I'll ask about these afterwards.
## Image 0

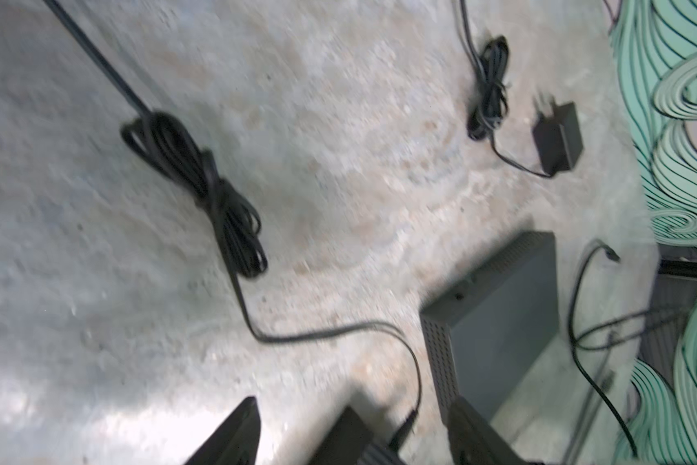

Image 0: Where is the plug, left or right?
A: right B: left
A
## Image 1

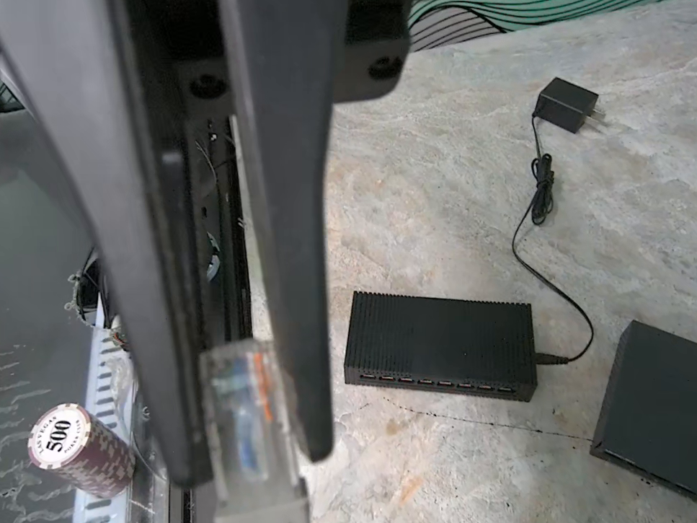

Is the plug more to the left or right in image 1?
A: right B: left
B
